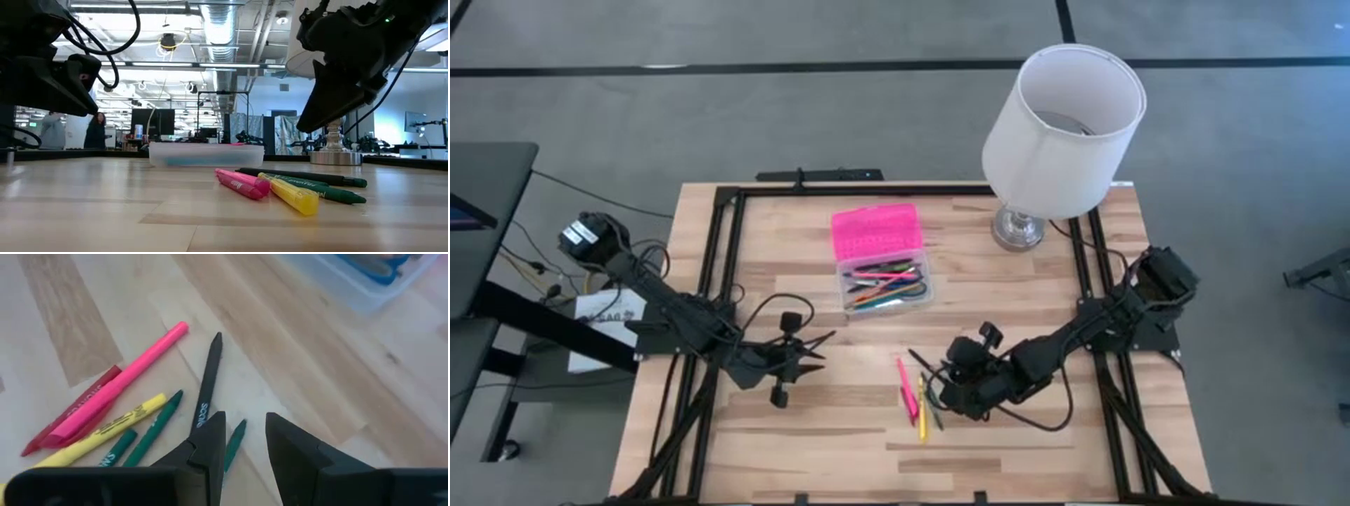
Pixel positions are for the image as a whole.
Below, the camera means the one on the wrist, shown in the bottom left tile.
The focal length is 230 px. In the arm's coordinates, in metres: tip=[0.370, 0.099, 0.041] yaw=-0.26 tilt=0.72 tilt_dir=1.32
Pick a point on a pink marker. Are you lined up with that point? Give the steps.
Pink marker: at (123, 380)
Going straight down, the gripper lands at: (240, 435)
Gap right in the picture ≈ -0.087 m
Gap up in the picture ≈ 0.040 m
Picture right, in the arm's axes = (cos(yaw), sin(yaw)) = (cos(-0.26), sin(-0.26)) = (0.966, -0.257)
Picture up, in the arm's axes = (-sin(yaw), cos(yaw)) = (0.257, 0.966)
Move = gap right × picture right + gap up × picture up = -0.087 × (0.966, -0.257) + 0.040 × (0.257, 0.966) = (-0.074, 0.061) m
Target = tip + move = (0.370, 0.099) + (-0.074, 0.061) = (0.296, 0.160) m
Length of the move = √((-0.074)² + 0.061²) = 0.096 m
Lined up (within 0.02 m)? 0.096 ≥ 0.02, so no
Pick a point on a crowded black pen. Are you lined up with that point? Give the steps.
Crowded black pen: at (207, 380)
Going straight down, the gripper lands at: (240, 435)
Gap right in the picture ≈ -0.024 m
Gap up in the picture ≈ 0.041 m
Picture right, in the arm's axes = (cos(yaw), sin(yaw)) = (cos(-0.26), sin(-0.26)) = (0.966, -0.257)
Picture up, in the arm's axes = (-sin(yaw), cos(yaw)) = (0.257, 0.966)
Move = gap right × picture right + gap up × picture up = -0.024 × (0.966, -0.257) + 0.041 × (0.257, 0.966) = (-0.013, 0.046) m
Target = tip + move = (0.370, 0.099) + (-0.013, 0.046) = (0.357, 0.145) m
Length of the move = √((-0.013)² + 0.046²) = 0.048 m
Lined up (within 0.02 m)? 0.048 ≥ 0.02, so no
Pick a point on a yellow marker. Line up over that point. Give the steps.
Yellow marker: at (102, 434)
Going straight down, the gripper lands at: (240, 435)
Gap right in the picture ≈ -0.096 m
Gap up in the picture ≈ 0.000 m
Picture right, in the arm's axes = (cos(yaw), sin(yaw)) = (cos(-0.26), sin(-0.26)) = (0.966, -0.257)
Picture up, in the arm's axes = (-sin(yaw), cos(yaw)) = (0.257, 0.966)
Move = gap right × picture right + gap up × picture up = -0.096 × (0.966, -0.257) + 0.000 × (0.257, 0.966) = (-0.093, 0.025) m
Target = tip + move = (0.370, 0.099) + (-0.093, 0.025) = (0.277, 0.124) m
Length of the move = √((-0.093)² + 0.025²) = 0.096 m
Lined up before moving (within 0.02 m)? 0.096 ≥ 0.02, so no
